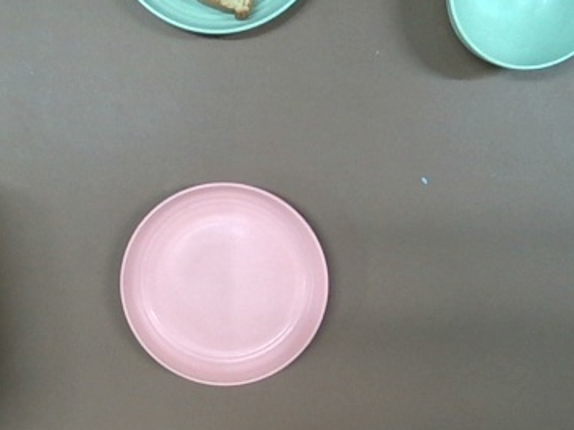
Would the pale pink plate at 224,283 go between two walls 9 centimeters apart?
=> No.
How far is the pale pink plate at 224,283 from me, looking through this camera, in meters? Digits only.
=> 0.61
